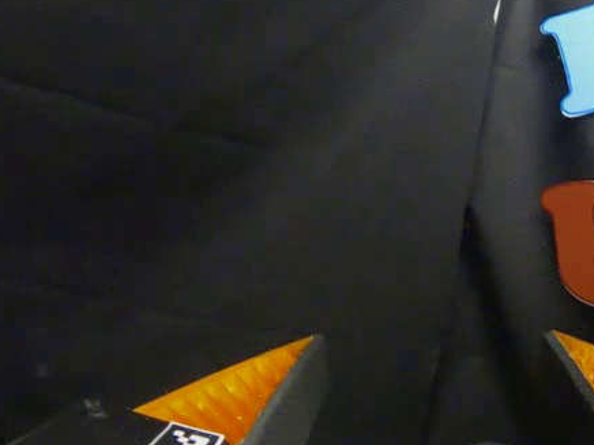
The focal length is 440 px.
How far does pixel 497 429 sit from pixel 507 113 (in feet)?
3.402

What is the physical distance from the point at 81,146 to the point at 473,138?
922mm

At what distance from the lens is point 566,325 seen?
90.9cm

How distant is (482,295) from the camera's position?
3.570 feet

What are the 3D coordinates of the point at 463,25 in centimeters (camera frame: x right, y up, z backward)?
(39.7, 56.5, -95.0)

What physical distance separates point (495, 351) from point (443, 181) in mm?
552

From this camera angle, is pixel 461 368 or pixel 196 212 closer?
pixel 196 212

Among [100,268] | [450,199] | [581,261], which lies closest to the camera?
[100,268]

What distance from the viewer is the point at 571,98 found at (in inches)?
33.16

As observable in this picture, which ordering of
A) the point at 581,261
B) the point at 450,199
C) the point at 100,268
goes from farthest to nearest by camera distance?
the point at 450,199 > the point at 581,261 > the point at 100,268

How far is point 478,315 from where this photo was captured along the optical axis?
1100 mm

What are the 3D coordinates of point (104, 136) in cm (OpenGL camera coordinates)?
(-29.4, 12.3, -59.8)

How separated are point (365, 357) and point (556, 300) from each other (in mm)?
493

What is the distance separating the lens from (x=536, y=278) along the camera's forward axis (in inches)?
38.39

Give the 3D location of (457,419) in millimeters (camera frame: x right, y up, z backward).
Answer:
(414, -701, -1160)

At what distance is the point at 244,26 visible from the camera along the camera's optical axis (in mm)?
641

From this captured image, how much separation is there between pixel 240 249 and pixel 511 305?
0.705 meters

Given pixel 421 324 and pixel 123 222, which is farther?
pixel 421 324

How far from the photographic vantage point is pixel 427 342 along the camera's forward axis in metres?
1.146

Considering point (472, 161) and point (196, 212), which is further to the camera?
point (472, 161)

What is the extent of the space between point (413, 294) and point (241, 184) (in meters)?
0.565

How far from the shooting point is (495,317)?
1064 millimetres

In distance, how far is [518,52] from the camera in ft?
3.160
